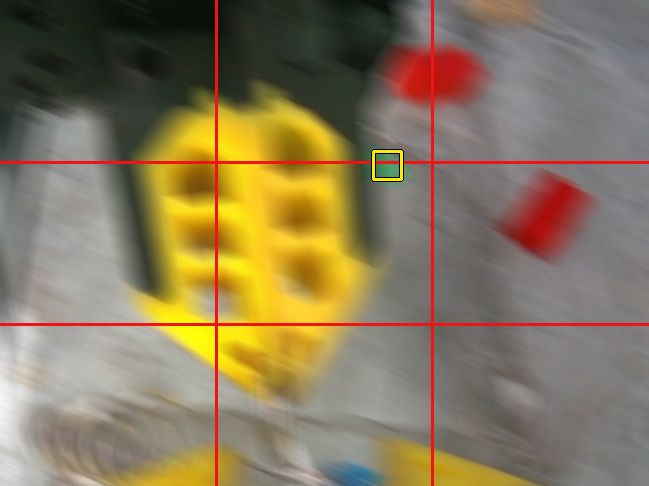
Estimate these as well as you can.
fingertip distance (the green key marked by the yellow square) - 0.31 m
